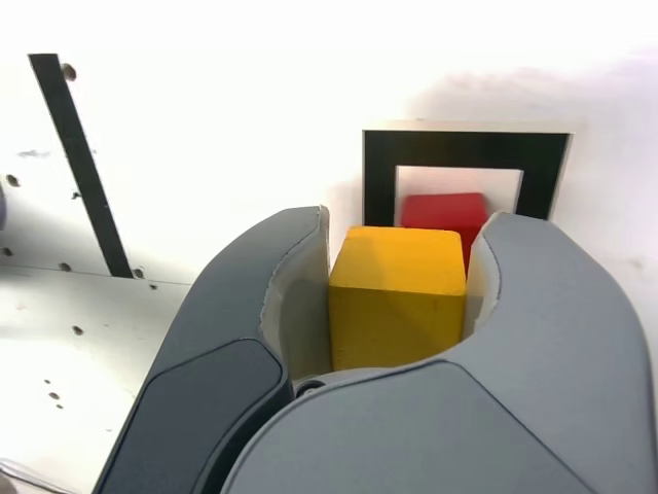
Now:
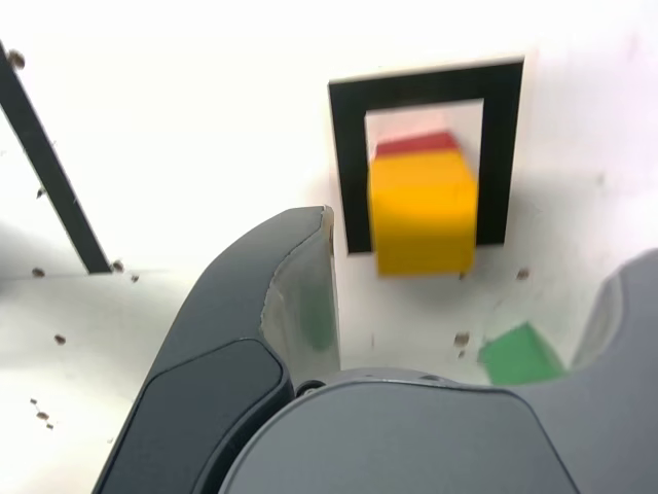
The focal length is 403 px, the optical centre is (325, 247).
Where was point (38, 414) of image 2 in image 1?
[50, 393]
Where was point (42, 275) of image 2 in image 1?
[68, 269]
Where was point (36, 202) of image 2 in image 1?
[70, 202]
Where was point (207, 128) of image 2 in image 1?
[238, 156]
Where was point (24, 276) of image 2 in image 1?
[51, 268]
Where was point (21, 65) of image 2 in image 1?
[72, 77]
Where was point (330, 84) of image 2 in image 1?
[366, 131]
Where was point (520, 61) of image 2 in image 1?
[566, 131]
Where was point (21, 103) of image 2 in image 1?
[68, 111]
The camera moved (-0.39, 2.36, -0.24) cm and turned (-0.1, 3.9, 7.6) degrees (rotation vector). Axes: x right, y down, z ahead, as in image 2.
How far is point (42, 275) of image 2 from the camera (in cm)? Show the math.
Match in image 1: (68, 269)
Lens distortion: small
With the camera's turn undone = (68, 269) rotated by (0.1, -3.9, -7.6) degrees = (33, 307)
Shift in y = 307 - 275 = 32 px
Pixels from centre = 307 - 247 = 60 px
Depth = (focal length * move down - pixels from centre * move ahead) / shift = (403 * 2.36 - 60 * (-0.24)) / 32 = (951.08 - (-14.4)) / 32 = 965.48 / 32 = 30.2 cm
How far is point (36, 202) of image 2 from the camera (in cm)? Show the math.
Match in image 1: (70, 202)
Lens distortion: small
With the camera's turn undone = (70, 202) rotated by (0.1, -3.9, -7.6) degrees = (26, 237)
Shift in y = 237 - 202 = 35 px
Pixels from centre = 237 - 247 = -10 px
Depth = (focal length * move down - pixels from centre * move ahead) / shift = (403 * 2.36 - (-10) * (-0.24)) / 35 = (951.08 - 2.4) / 35 = 948.68 / 35 = 27.1 cm
